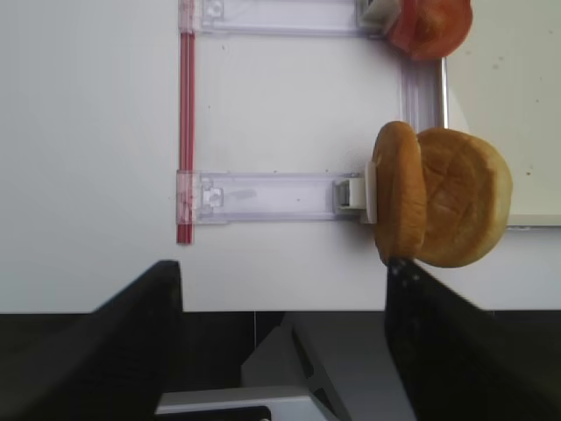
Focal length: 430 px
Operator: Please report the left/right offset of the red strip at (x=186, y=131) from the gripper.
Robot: It comes to 6.8 cm to the left.
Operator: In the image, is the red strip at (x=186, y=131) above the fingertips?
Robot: Yes.
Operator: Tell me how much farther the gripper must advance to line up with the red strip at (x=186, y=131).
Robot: Roughly 20.5 cm.
